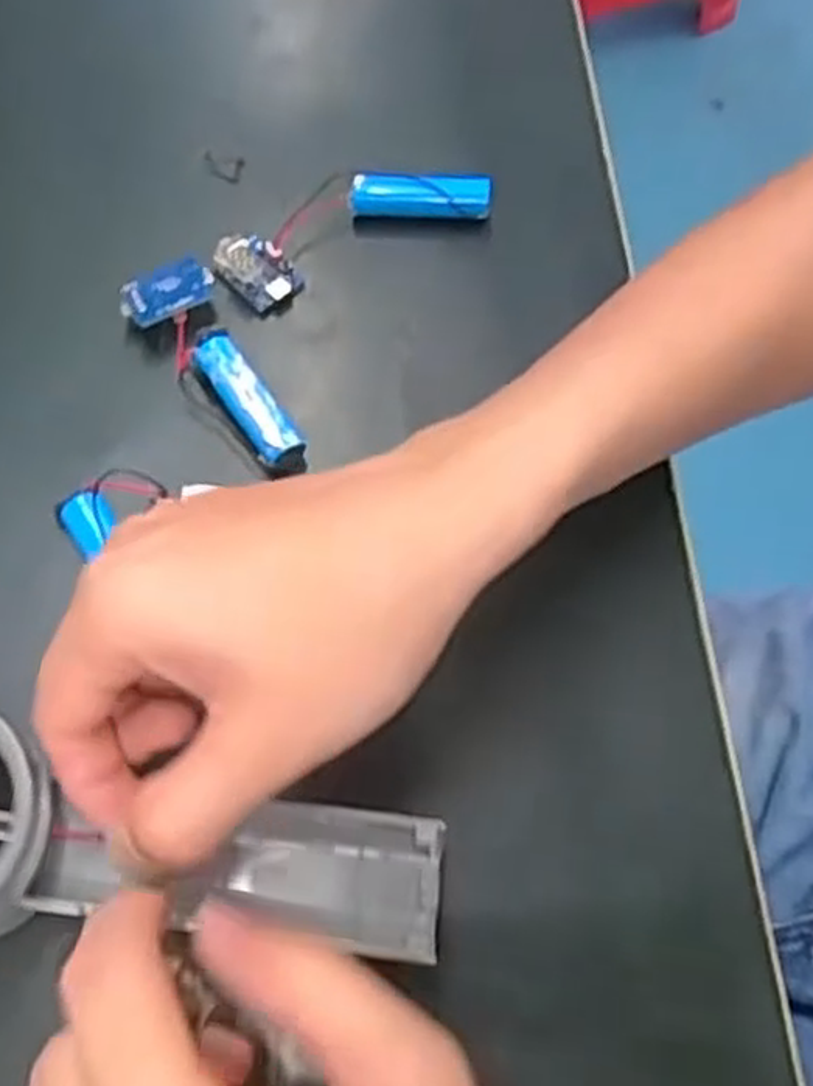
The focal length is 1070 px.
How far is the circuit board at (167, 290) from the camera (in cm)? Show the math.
Edge pixels: (121, 311), (212, 273)
Real span ≈ 3.5 cm
Span in the image = sqrt((212 - 121)^2 + (311 - 273)^2) = 99 px
Distance from the camera = focal length * real span / span in the image = 1070 * 3.5 / 99 = 37.8 cm
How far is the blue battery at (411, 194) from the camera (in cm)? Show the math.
Edge pixels: (348, 195), (491, 198)
Real span ≈ 5.3 cm
Span in the image = sqrt((491 - 348)^2 + (198 - 195)^2) = 143 px
Distance from the camera = focal length * real span / span in the image = 1070 * 5.3 / 143 = 39.7 cm
